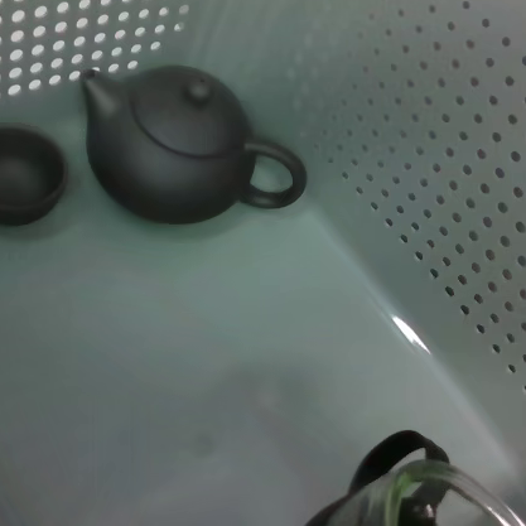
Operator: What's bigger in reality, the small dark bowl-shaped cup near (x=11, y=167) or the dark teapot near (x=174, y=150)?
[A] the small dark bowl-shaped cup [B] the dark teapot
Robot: B
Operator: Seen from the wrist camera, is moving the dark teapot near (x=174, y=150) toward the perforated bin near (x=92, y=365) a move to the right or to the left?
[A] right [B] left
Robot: B
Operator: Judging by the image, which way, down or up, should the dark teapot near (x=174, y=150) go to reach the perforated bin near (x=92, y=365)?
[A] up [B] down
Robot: B
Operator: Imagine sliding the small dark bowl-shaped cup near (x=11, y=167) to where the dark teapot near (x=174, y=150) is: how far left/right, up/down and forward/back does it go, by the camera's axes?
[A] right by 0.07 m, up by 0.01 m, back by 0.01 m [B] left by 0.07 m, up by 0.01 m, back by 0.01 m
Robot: A
